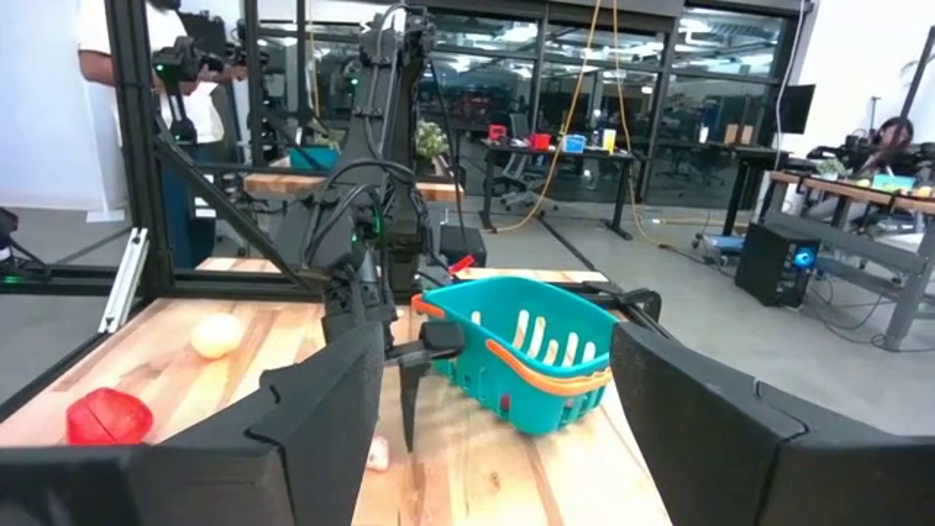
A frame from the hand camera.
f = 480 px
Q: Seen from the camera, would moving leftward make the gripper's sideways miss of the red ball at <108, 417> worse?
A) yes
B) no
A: B) no
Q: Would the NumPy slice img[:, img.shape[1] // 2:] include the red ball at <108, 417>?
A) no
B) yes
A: A) no
